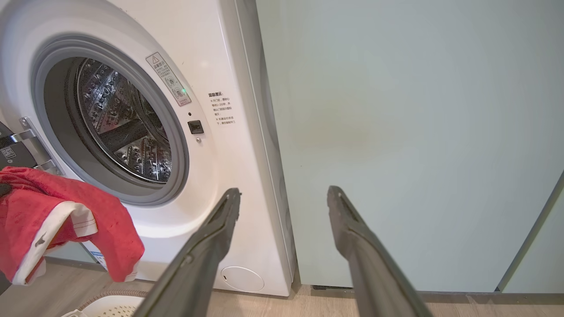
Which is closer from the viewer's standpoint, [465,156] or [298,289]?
[465,156]

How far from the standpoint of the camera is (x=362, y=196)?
1.164ft

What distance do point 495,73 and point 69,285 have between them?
1.226 m

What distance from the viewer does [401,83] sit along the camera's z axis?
10.43 inches

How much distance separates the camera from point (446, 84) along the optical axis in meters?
0.257

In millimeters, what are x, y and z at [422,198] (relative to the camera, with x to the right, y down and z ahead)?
(226, 62, 340)

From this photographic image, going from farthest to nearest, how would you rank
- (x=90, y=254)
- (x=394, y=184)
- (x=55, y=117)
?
1. (x=90, y=254)
2. (x=55, y=117)
3. (x=394, y=184)

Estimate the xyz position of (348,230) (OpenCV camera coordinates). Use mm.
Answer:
(25, 26, 78)

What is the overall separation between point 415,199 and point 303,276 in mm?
299

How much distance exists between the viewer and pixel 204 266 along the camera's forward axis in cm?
6.6

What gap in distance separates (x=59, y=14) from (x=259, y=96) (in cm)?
32.6

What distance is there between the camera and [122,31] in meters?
0.293

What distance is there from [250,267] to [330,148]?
35.1 centimetres

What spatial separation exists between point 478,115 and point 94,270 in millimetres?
1151

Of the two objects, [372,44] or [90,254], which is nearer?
[372,44]

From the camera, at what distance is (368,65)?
0.260 m

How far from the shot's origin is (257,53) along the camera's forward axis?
0.278m

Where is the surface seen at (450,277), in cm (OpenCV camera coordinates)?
(34.1, 23.9, 42.1)

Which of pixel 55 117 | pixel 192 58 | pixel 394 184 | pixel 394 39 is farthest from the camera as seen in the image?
pixel 55 117

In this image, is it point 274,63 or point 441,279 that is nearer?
point 274,63

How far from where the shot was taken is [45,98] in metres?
0.385

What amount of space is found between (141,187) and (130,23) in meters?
0.361

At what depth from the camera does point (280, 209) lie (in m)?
0.404
